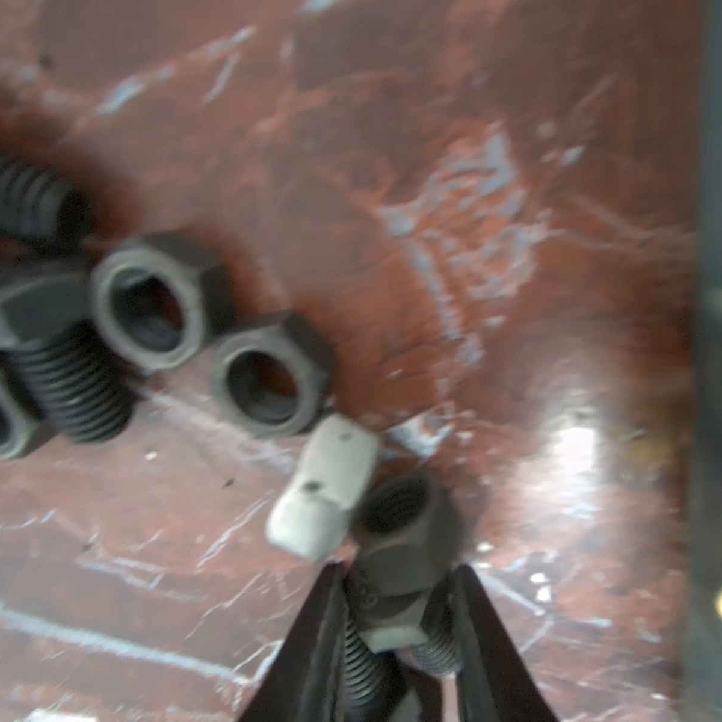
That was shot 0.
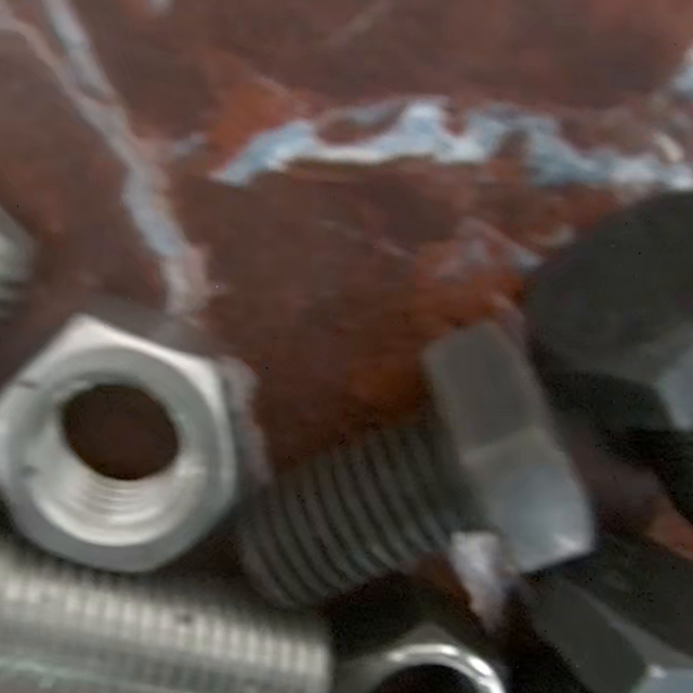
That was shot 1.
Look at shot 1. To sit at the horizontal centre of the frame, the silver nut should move right.
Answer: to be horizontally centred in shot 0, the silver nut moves right.
